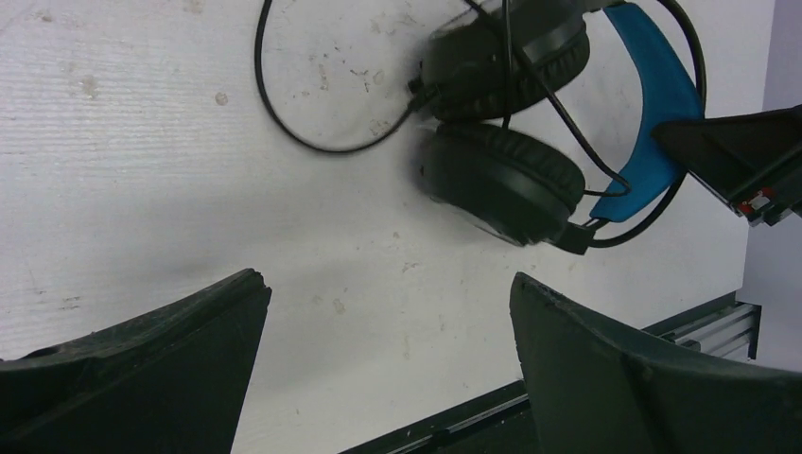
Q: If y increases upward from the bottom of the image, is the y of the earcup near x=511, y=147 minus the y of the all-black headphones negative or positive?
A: negative
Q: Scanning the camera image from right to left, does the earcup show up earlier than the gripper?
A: yes
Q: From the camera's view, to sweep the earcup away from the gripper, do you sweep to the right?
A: yes
